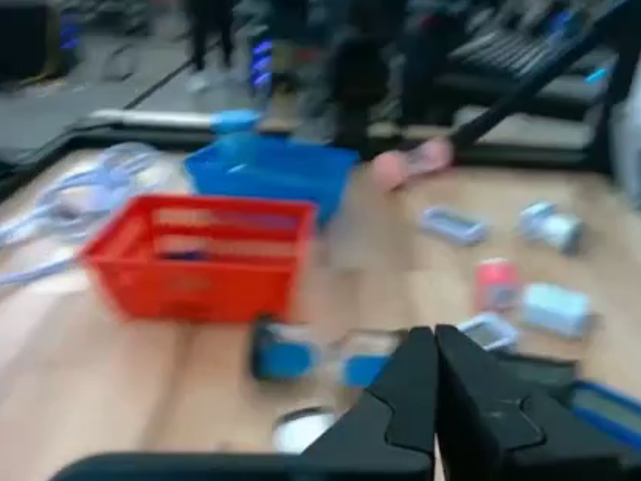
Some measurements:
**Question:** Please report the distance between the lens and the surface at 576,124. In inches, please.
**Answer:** 35.7 inches

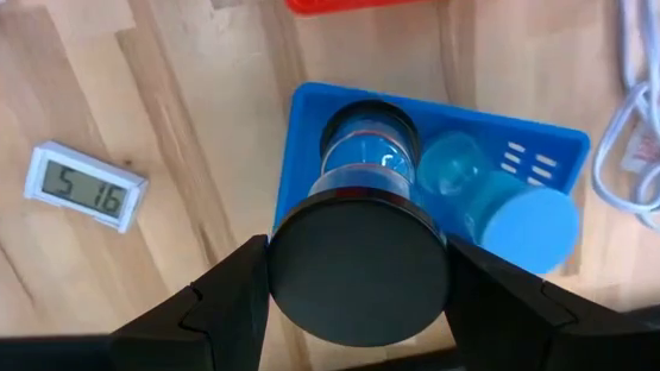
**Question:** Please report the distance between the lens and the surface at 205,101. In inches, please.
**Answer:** 9.0 inches

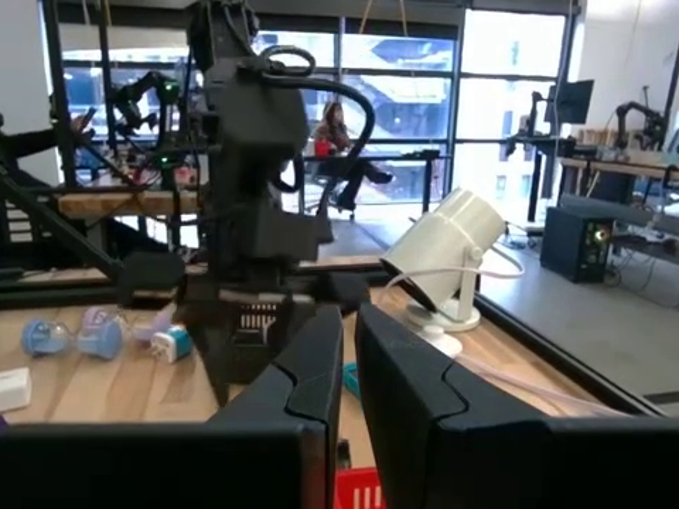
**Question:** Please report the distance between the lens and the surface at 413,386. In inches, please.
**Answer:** 2.6 inches

